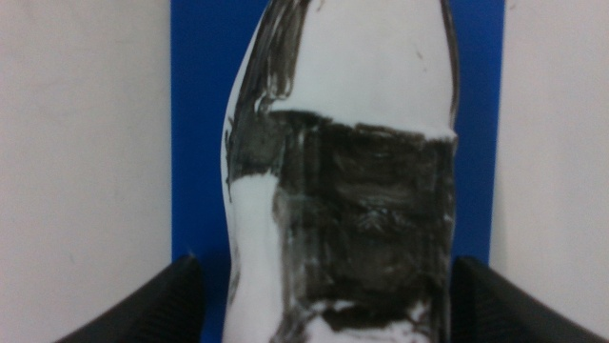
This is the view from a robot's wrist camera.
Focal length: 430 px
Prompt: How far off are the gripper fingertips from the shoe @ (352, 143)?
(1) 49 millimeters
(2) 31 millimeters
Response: (1) 49 millimeters

